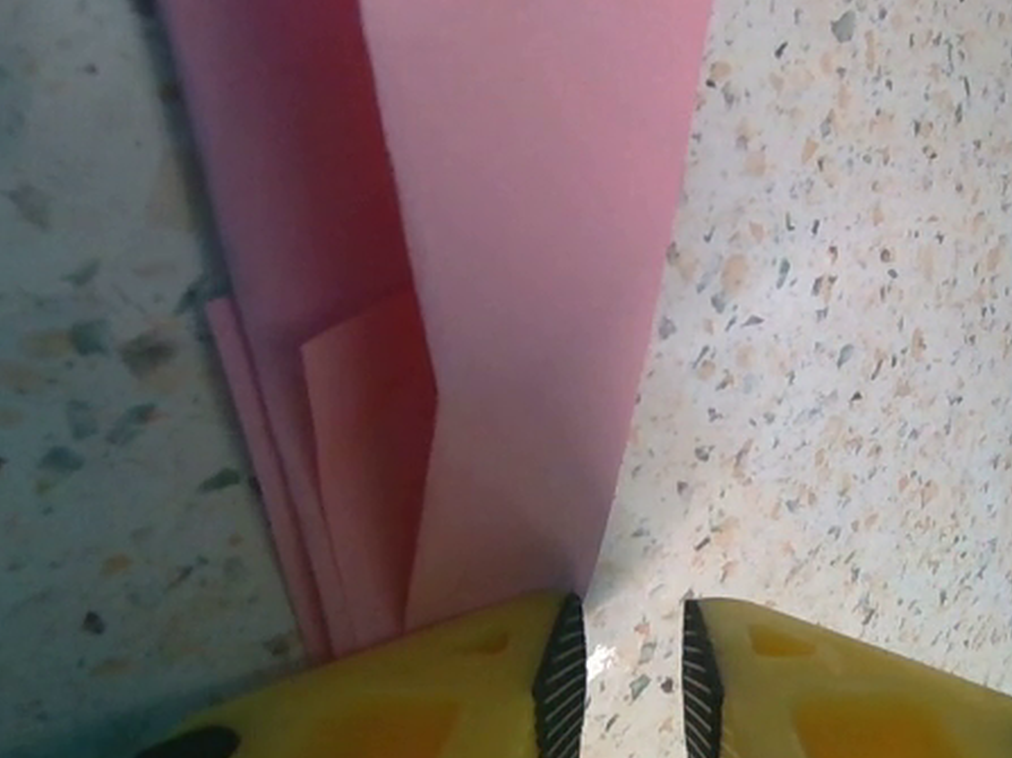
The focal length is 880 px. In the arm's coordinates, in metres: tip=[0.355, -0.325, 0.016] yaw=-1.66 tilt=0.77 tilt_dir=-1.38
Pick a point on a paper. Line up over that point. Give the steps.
Paper: at (526, 114)
Spot straight below the gripper: (586, 611)
Error right in the picture ≈ -0.010 m
Error up in the picture ≈ 0.054 m
Picture right, in the arm's axes = (cos(yaw), sin(yaw)) = (cos(-1.66), sin(-1.66)) = (-0.089, -0.996)
Picture up, in the arm's axes = (-sin(yaw), cos(yaw)) = (0.996, -0.089)
Move = error right * picture right + error up * picture up = -0.010 * (-0.089, -0.996) + 0.054 * (0.996, -0.089) = (0.055, 0.005) m
New position = tip + move = (0.355, -0.325) + (0.055, 0.005) = (0.410, -0.320) m
Length of the move = sqrt(0.055^2 + 0.005^2) = 0.055 m
Already lined up (within 0.02 m)? 0.055 >= 0.02, so no
